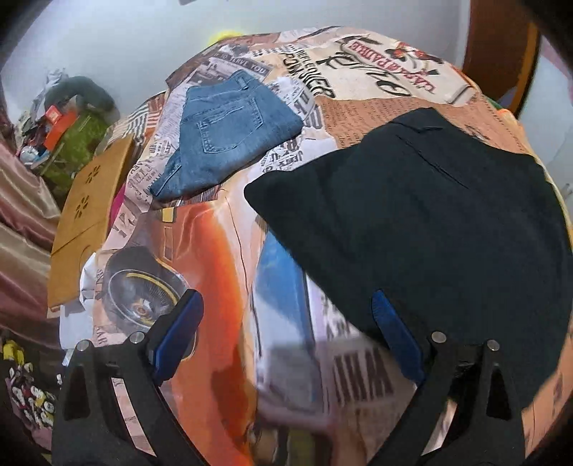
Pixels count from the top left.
**Question:** Work out how far the spot at (128,191) is from the camera's viewpoint. I need it in meters. Roughly is fine. Use a full sentence.
**Answer:** From the viewpoint of this photo, the spot at (128,191) is 0.26 m away.

**Question:** Tell me how far it is between the spot at (234,256) and the spot at (128,191). I need it in meters. Roughly is fine. Use a full sentence.
**Answer:** The Euclidean distance from the spot at (234,256) to the spot at (128,191) measures 0.20 m.

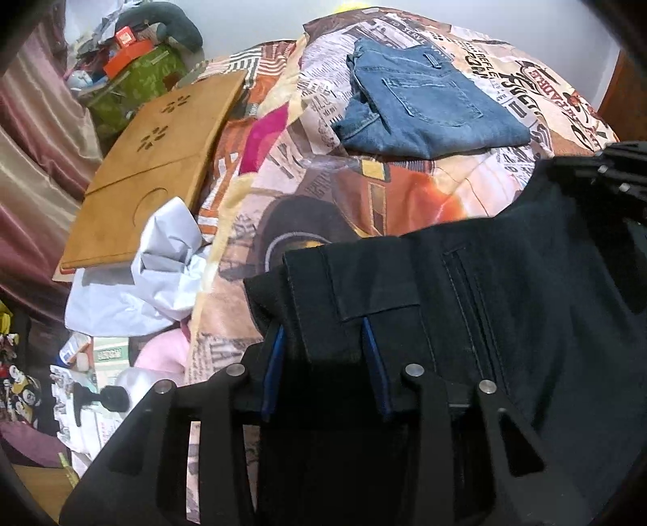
**Question:** Work out how far the spot at (524,349) is from the camera's viewpoint. I need it in meters. Roughly is fine. Use a full sentence.
**Answer:** From the viewpoint of this photo, the spot at (524,349) is 0.09 m away.

**Question:** Tell me how far it is between the spot at (512,214) and the spot at (419,325). I need it in meters. Roughly is fine. Use a full sentence.
**Answer:** The Euclidean distance from the spot at (512,214) to the spot at (419,325) measures 0.11 m.

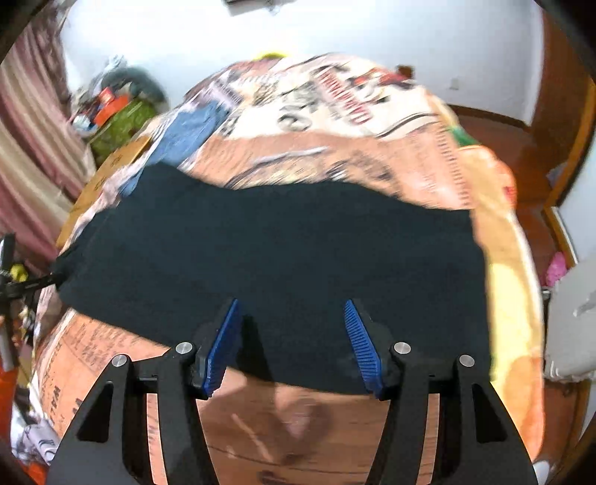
**Question:** Work out how far the spot at (349,139) is from the camera's viewpoint. I need it in meters. Roughly is fine. Use a full sentence.
**Answer:** From the viewpoint of this photo, the spot at (349,139) is 0.32 m away.

**Question:** Tell me how far it is between the spot at (208,376) and the spot at (341,106). I need it in meters. Roughly is fine. Use a full sentence.
**Answer:** The Euclidean distance from the spot at (208,376) to the spot at (341,106) measures 0.47 m.

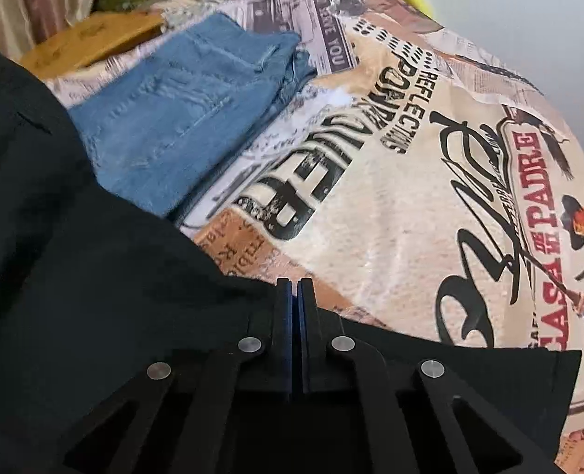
**Question:** Work out how far the spot at (315,212) is from the camera's viewpoint. I need it in meters. Roughly is fine. Use a full sentence.
**Answer:** From the viewpoint of this photo, the spot at (315,212) is 0.16 m away.

**Question:** Tell me how far it is between the spot at (315,212) and the spot at (212,142). I need it in meters. Roughly is fine. Use a full sentence.
**Answer:** The Euclidean distance from the spot at (315,212) to the spot at (212,142) measures 0.10 m.

